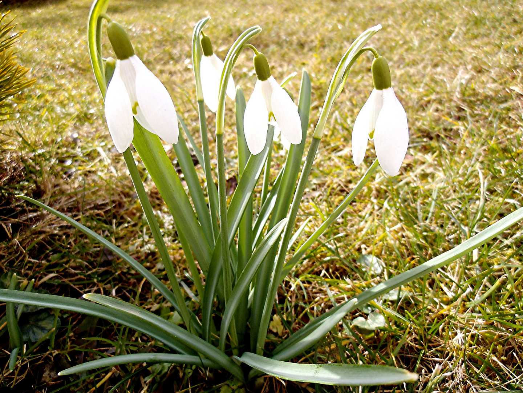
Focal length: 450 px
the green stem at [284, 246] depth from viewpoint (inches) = 6
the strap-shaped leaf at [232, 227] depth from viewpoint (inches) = 6
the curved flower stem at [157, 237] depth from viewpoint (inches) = 6
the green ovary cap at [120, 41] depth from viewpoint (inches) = 4
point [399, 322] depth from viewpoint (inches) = 7
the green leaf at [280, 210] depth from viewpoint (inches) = 7
